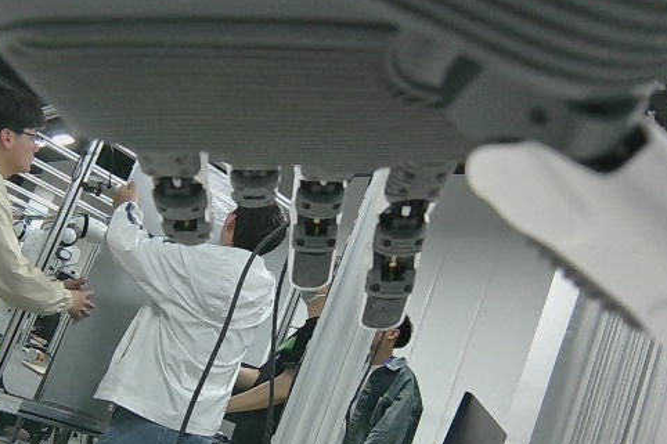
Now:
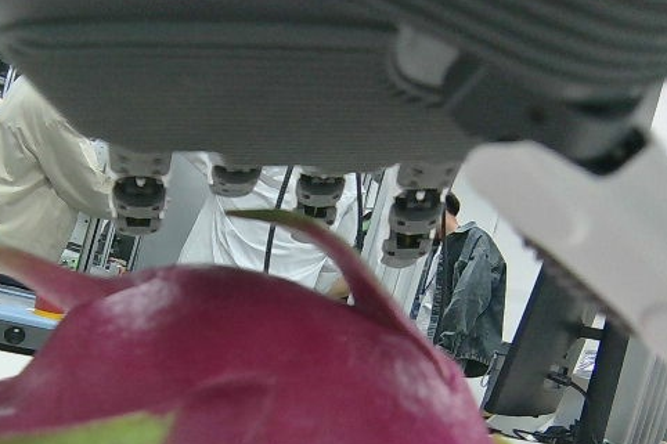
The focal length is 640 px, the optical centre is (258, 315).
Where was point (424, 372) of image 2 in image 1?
out of view
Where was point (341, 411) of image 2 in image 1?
out of view
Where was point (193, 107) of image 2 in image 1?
on the gripper
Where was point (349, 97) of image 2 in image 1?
on the gripper
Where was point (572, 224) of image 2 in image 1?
moved
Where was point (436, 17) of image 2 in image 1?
on the gripper
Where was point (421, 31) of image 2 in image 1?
on the gripper
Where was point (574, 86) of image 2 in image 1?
on the gripper
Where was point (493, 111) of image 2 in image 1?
on the gripper
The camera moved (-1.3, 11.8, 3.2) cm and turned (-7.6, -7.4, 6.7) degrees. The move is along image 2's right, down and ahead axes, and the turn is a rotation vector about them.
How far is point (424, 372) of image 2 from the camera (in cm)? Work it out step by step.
In image 1: out of view, so can't triangulate
Estimated depth ≈ 9.6 cm
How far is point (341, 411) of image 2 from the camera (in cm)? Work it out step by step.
In image 1: out of view, so can't triangulate
Estimated depth ≈ 8.6 cm
